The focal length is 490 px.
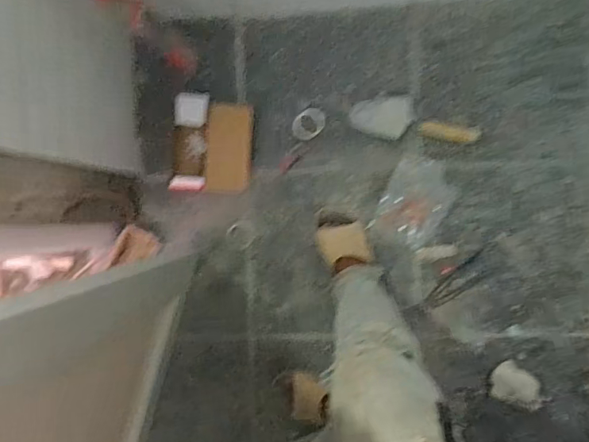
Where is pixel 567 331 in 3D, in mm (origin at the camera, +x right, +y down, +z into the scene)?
(540, 221, 1002)

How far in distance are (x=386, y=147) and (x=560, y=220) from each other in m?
0.37

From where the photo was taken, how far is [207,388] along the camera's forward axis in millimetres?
1052

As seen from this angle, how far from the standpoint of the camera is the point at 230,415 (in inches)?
41.04

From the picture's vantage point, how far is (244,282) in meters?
1.07

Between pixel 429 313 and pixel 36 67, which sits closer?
pixel 36 67

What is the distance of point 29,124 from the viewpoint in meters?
0.69

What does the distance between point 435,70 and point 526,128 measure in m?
0.22

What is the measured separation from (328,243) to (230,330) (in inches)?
11.52

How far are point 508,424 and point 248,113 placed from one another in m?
0.83

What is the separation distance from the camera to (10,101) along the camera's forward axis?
2.135 ft

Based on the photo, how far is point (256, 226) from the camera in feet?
3.49

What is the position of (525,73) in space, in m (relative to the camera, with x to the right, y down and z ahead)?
(0.467, -0.299, 1.037)

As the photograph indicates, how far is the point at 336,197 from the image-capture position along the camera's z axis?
106.6cm

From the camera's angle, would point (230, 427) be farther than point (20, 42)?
Yes

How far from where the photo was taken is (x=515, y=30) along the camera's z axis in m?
1.01

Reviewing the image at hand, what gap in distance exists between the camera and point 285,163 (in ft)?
3.48

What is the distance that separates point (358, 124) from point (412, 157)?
13.4cm

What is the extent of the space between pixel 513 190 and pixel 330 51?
18.73 inches

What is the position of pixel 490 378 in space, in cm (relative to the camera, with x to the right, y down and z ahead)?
(40.5, 32.9, 102.9)
